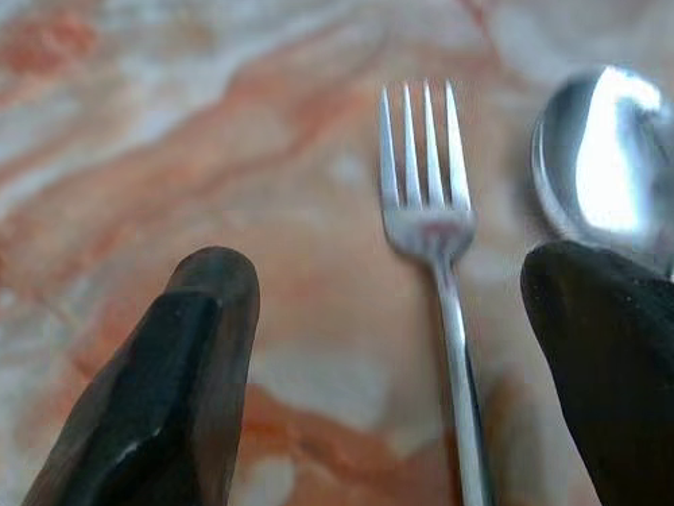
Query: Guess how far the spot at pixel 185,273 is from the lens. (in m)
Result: 0.084m
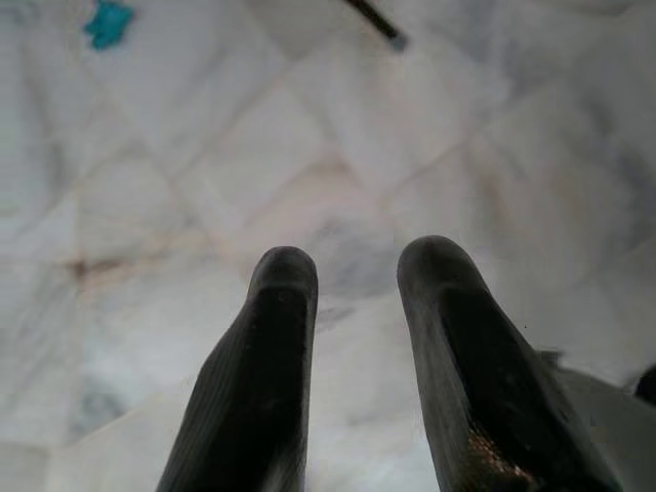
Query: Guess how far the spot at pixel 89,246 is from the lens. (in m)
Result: 0.792m
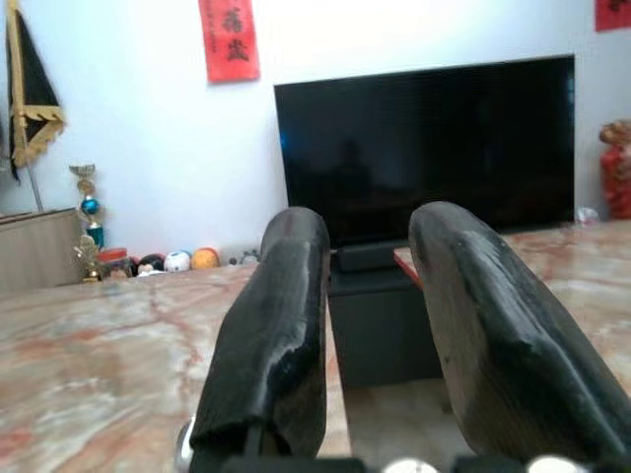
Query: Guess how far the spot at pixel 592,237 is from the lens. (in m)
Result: 0.964m
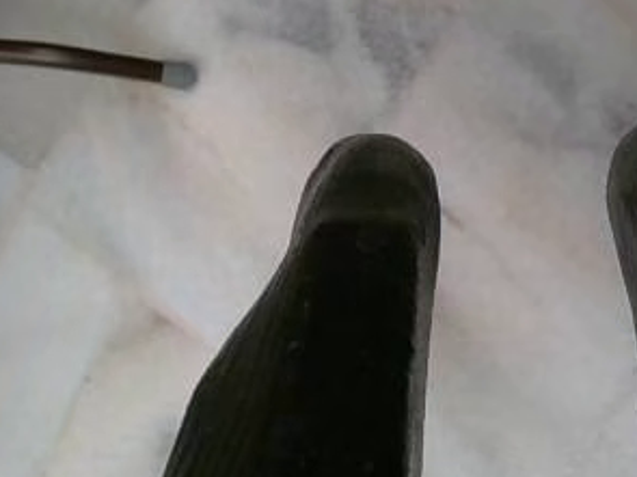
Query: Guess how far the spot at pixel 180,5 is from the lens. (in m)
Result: 0.864m
